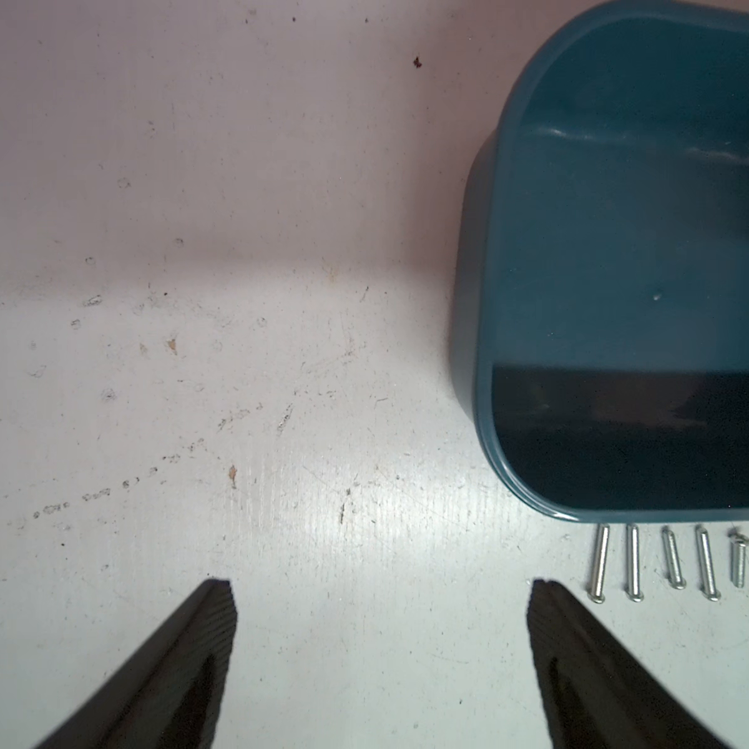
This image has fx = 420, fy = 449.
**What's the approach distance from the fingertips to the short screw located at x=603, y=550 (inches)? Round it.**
about 4 in

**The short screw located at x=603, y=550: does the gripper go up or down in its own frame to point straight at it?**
down

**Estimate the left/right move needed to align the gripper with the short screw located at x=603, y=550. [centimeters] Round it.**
13 cm to the right

